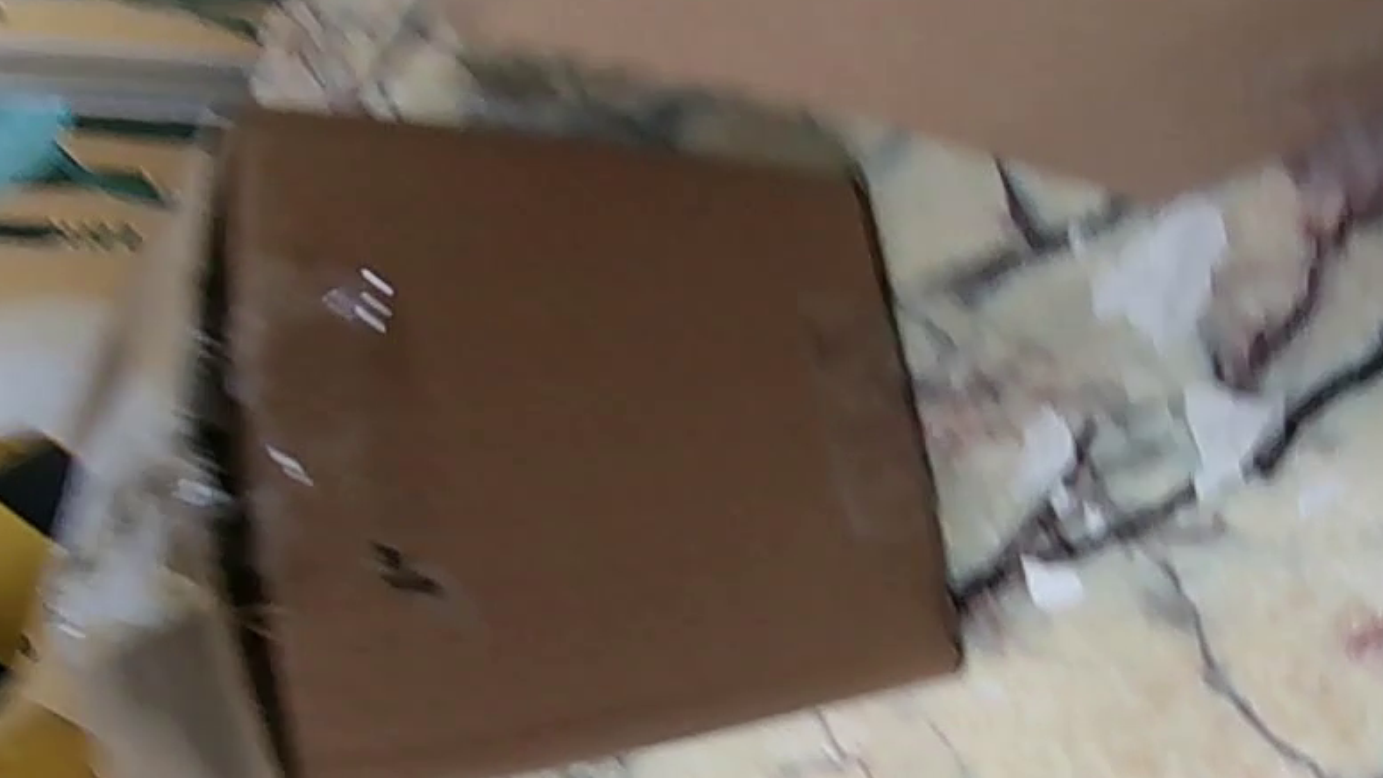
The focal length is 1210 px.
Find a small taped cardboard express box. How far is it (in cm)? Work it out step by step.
Location: (490, 454)
Opposite edges: (391, 124), (521, 770)
Size in the image = √((521 - 391)² + (770 - 124)²) = 659 px
Actual size ≈ 12.5 cm
Depth = focal length × actual size / size in the image = 1210 × 12.5 / 659 = 23.0 cm
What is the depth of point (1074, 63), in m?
0.160
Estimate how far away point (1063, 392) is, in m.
0.260
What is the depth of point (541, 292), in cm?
23.5
